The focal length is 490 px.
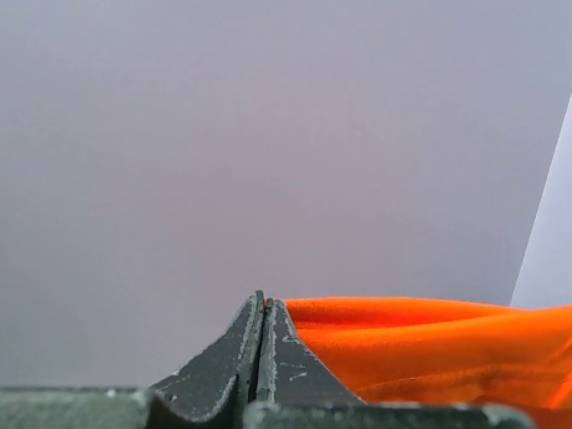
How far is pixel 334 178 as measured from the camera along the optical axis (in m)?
0.83

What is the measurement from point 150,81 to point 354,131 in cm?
33.3

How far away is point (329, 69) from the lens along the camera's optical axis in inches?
30.11

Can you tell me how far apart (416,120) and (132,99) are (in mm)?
471

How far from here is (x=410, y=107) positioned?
2.762ft

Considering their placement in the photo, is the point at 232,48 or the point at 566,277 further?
the point at 566,277

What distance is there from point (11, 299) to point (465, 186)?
2.647 ft

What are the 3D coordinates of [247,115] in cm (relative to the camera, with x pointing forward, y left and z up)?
(74.1, 5.8, 14.7)

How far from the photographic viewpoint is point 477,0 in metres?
0.82

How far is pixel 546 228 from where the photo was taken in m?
1.02

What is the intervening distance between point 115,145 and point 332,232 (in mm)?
389

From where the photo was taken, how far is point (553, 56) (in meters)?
0.91

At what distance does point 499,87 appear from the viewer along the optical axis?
0.90 m

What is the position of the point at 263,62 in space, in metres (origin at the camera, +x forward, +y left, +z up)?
(0.724, 0.033, 0.219)

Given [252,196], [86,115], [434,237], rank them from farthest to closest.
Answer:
[434,237]
[252,196]
[86,115]

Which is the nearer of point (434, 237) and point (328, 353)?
point (328, 353)

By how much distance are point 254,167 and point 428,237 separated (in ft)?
1.29

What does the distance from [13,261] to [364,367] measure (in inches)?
26.30

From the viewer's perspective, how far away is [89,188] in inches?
27.23

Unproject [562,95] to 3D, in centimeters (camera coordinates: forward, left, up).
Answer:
(95.4, -53.5, 23.0)

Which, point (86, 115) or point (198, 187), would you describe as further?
point (198, 187)

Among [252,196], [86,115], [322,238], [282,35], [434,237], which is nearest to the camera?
[86,115]

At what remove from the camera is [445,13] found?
805mm
